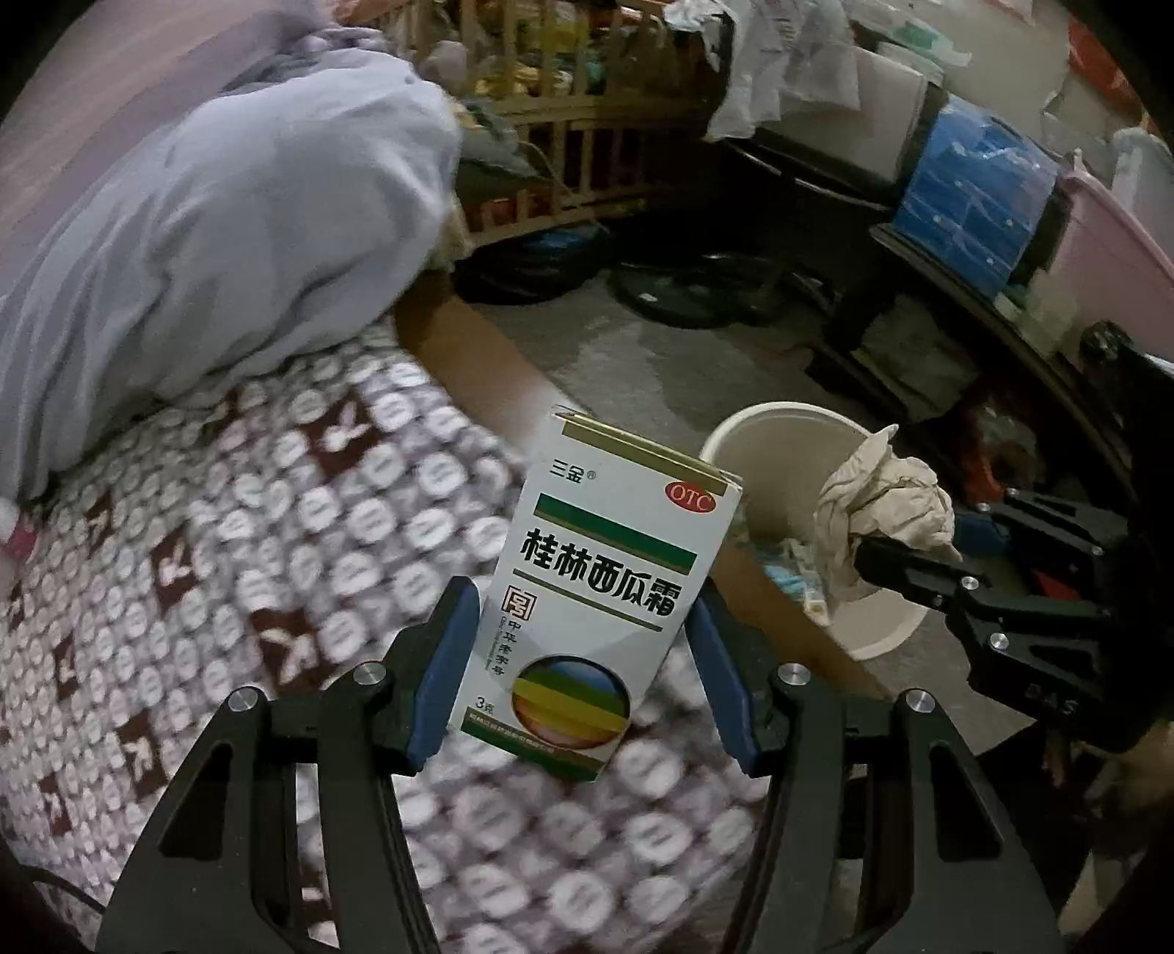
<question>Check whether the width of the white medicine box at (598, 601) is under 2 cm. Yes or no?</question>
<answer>No</answer>
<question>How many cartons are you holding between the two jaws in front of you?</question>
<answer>You are holding one carton.</answer>
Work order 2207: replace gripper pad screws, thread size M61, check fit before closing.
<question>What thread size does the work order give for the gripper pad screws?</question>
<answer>M61</answer>
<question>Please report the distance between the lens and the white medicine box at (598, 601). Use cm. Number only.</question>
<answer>10.5</answer>
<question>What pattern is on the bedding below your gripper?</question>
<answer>It has rows of pale round shapes with dark brown squares scattered among them.</answer>
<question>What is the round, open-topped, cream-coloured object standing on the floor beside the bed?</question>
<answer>A trash bin</answer>
